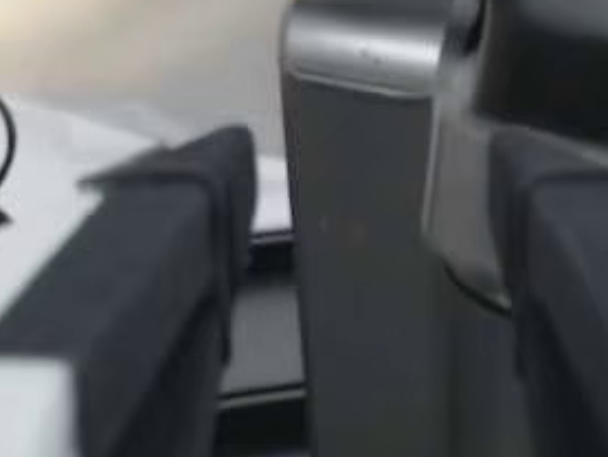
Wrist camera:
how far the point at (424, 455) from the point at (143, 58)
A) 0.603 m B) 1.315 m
A
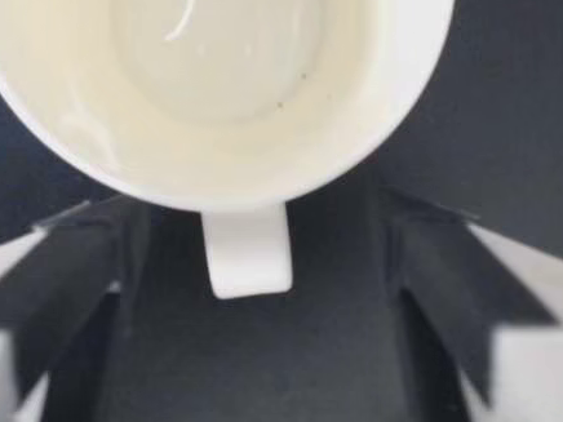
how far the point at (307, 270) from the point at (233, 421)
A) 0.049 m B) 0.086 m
A
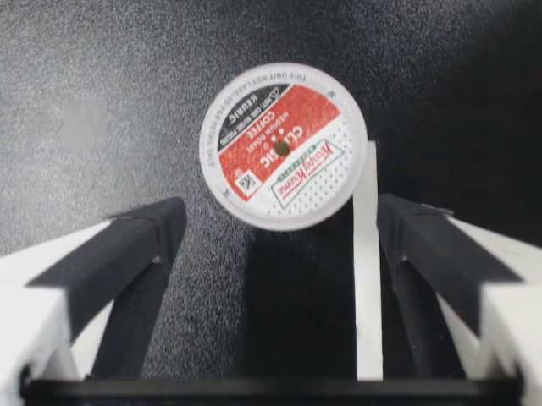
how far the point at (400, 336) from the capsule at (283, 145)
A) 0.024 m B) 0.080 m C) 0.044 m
B
